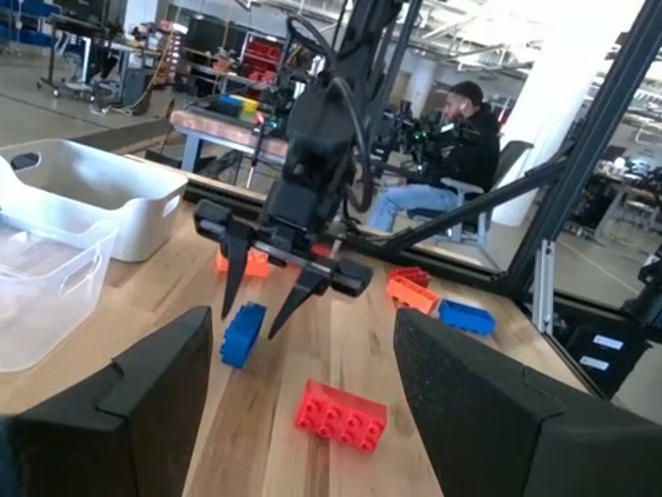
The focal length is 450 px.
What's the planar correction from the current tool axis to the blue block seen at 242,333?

Left: 3.5 cm; down: 13.4 cm

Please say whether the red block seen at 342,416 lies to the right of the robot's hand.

Yep

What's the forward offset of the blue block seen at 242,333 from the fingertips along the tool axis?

22.8 cm

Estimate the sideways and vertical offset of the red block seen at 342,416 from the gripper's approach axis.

Right: 4.2 cm; down: 16.7 cm

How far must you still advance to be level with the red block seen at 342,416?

16.8 cm

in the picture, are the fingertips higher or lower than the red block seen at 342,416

Higher

